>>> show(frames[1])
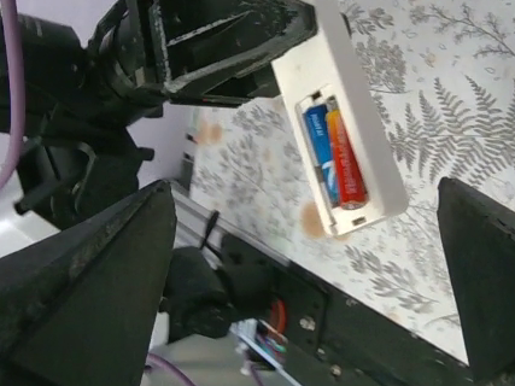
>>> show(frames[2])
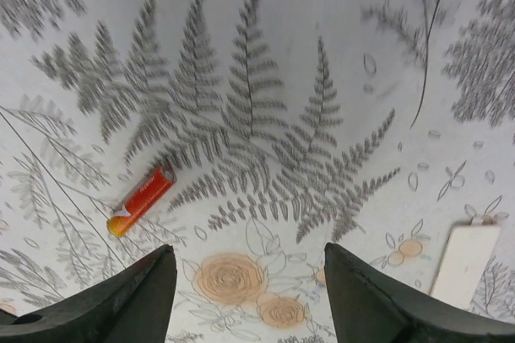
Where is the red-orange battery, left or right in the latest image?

Left

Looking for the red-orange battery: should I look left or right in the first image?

Right

